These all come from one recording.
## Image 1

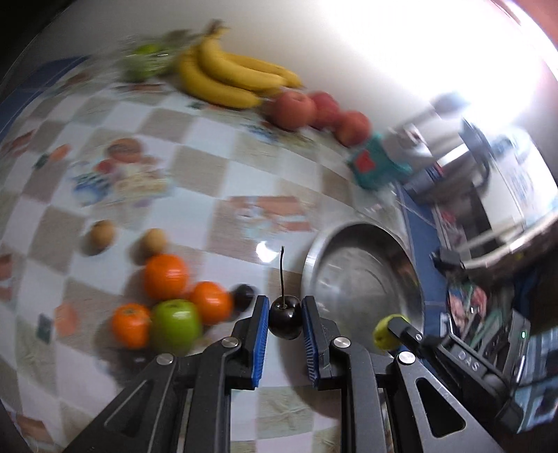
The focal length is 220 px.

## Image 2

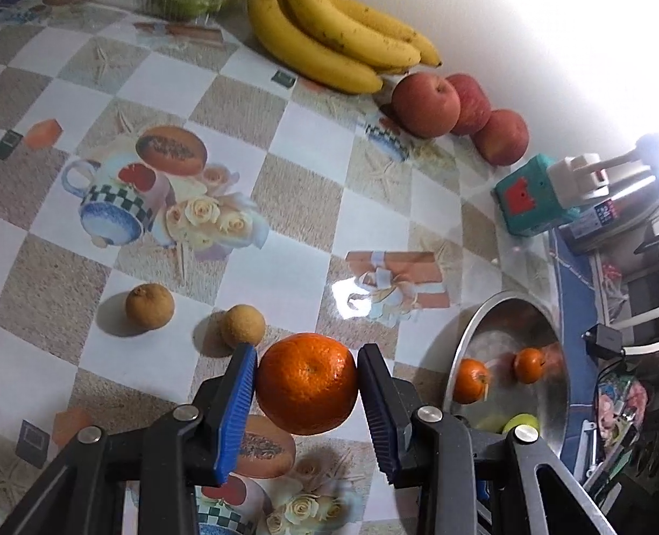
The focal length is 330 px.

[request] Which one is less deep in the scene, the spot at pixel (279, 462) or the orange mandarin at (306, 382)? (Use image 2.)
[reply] the orange mandarin at (306, 382)
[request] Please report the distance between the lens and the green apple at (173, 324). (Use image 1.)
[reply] about 121 mm
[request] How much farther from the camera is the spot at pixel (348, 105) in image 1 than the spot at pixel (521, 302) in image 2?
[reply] 106 mm
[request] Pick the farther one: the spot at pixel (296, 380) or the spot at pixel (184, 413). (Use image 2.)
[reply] the spot at pixel (296, 380)
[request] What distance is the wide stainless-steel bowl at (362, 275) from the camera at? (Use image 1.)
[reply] about 283 mm
